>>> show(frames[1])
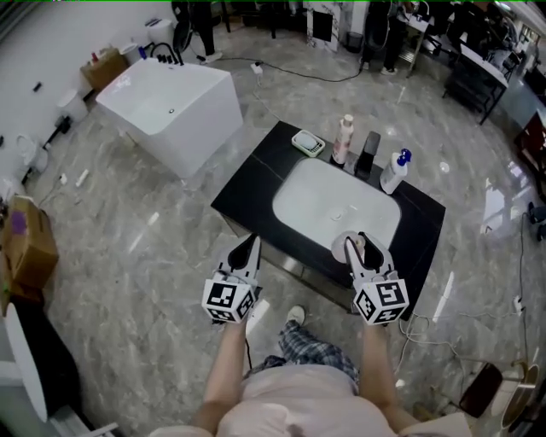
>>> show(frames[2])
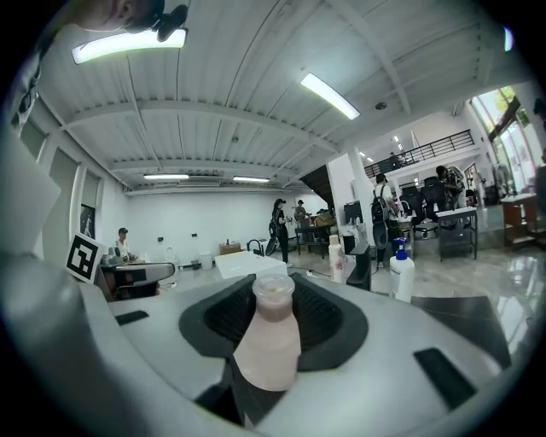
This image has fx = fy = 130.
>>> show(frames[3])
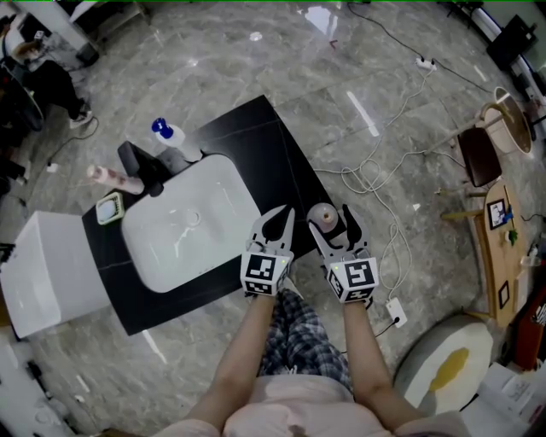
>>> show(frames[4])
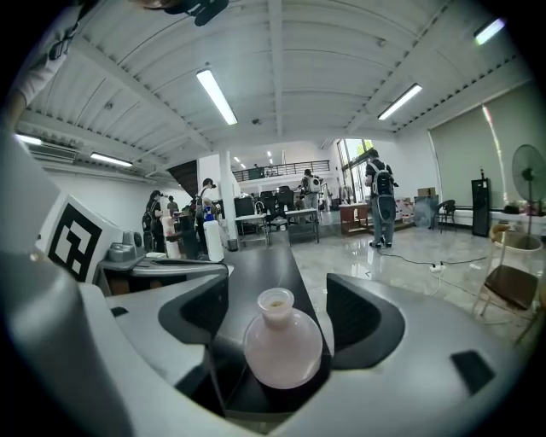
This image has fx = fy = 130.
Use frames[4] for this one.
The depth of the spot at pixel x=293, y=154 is 5.06 m.
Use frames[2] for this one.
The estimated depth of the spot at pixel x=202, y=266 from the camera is 3.61 m.
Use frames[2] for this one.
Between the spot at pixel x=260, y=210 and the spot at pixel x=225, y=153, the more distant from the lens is the spot at pixel x=260, y=210.
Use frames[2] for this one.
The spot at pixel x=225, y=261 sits 2.03 m from the camera.
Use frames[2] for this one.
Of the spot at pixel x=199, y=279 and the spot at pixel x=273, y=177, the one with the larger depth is the spot at pixel x=273, y=177.
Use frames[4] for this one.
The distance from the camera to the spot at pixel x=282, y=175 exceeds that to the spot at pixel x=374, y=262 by 3.52 m.
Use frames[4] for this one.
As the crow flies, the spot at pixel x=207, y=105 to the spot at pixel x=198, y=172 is 2.12 m.
